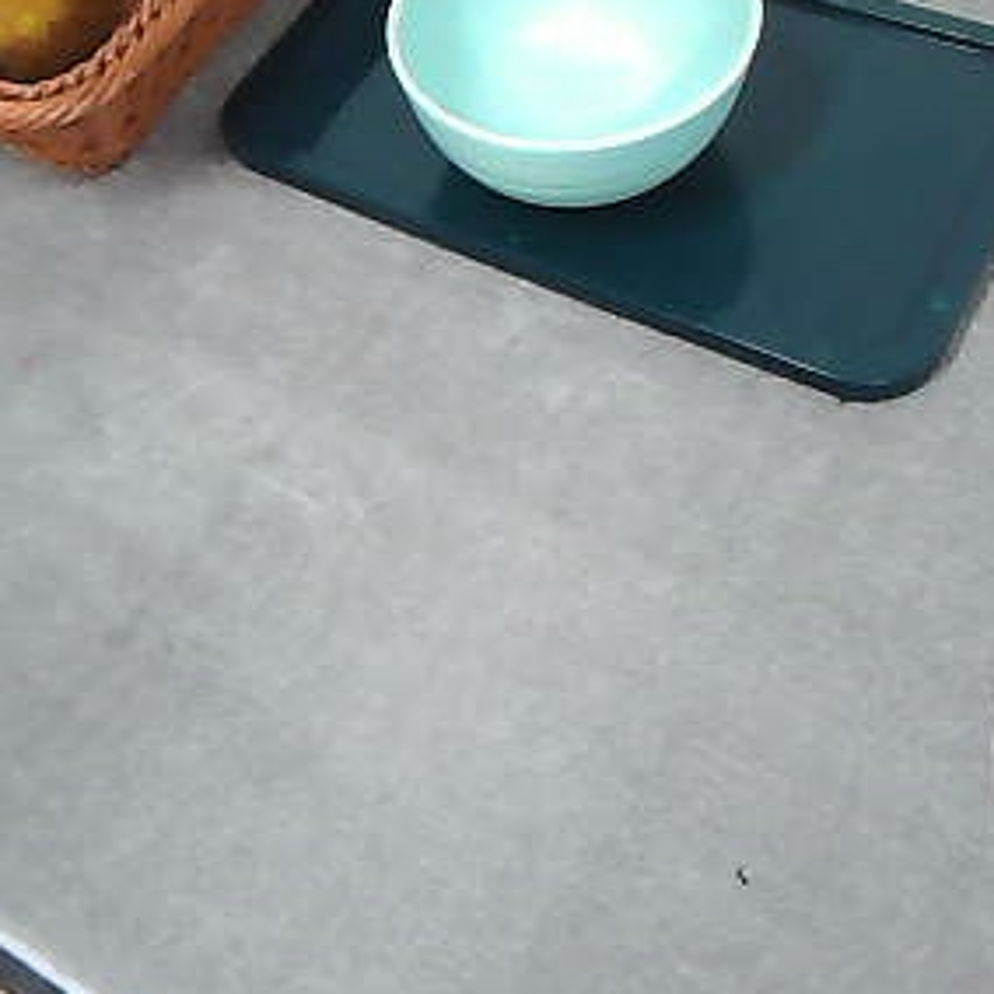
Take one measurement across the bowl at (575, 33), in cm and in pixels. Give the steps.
True size ≈ 11.6 cm
Opposite edges: (390, 49), (754, 49)
Size in pixels = 754 - 390 = 364 px
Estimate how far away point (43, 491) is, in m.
0.493
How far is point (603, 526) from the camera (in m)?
0.461
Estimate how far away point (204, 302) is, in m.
0.532
